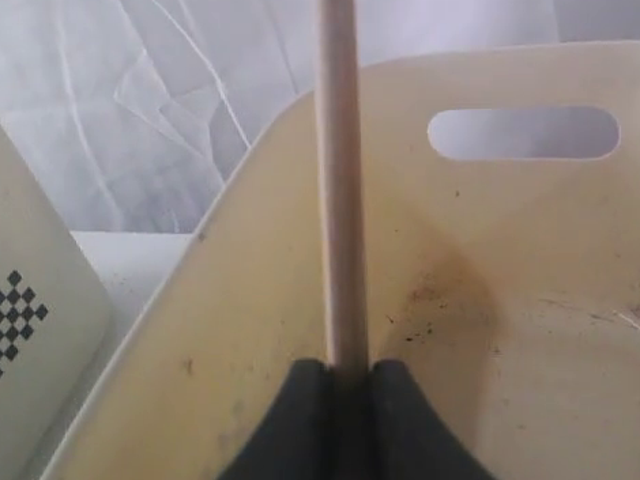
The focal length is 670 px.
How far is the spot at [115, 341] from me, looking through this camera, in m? 0.426
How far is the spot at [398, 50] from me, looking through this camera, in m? 0.396
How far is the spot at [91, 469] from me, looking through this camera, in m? 0.190
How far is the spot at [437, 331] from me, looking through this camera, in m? 0.367
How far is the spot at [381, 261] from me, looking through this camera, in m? 0.366
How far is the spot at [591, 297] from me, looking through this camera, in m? 0.348
